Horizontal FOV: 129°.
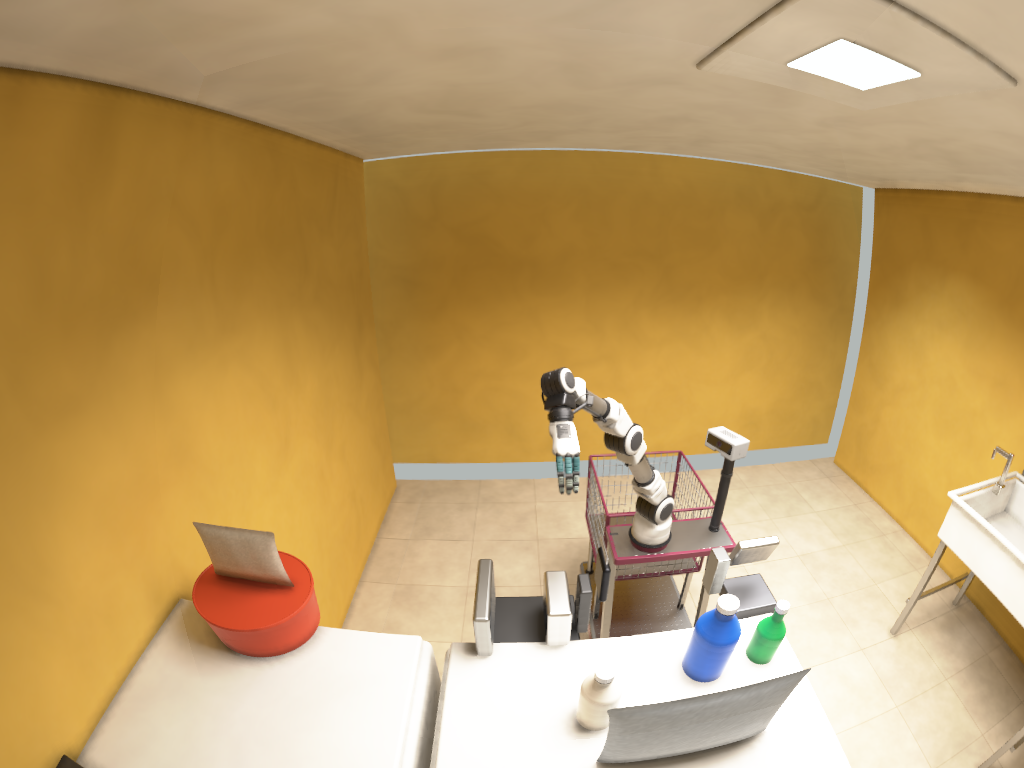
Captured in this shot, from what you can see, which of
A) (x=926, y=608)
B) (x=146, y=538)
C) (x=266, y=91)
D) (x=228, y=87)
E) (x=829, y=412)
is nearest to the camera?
(x=146, y=538)

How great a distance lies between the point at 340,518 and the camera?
2.413m

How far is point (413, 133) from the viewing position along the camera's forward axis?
2.146 m

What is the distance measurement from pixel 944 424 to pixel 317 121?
4.238 metres

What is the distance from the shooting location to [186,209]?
3.649ft

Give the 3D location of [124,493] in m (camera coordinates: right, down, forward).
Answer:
(-1.016, 0.287, 0.865)

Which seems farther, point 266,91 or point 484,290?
point 484,290

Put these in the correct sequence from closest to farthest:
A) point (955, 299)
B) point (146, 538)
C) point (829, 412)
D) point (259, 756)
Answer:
point (259, 756) < point (146, 538) < point (955, 299) < point (829, 412)

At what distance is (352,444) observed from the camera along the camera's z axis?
269.5cm

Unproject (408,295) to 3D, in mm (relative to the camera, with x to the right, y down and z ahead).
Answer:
(-822, -703, 3508)

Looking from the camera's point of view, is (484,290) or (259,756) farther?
(484,290)

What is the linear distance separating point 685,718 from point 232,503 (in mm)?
1534

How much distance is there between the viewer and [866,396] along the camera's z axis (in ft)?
10.340

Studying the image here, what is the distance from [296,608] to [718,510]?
1549 mm

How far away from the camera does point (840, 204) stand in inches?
124.02

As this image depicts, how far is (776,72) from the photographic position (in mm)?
959

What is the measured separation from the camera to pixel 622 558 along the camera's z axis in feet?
5.300

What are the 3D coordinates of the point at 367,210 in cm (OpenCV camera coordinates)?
(-113.1, -135.8, 326.7)

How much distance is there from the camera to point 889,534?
254.3 cm

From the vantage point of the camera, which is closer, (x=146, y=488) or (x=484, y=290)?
(x=146, y=488)

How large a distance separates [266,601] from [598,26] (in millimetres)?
1652

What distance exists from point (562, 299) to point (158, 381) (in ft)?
9.611

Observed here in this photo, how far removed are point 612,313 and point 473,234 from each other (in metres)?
1.258
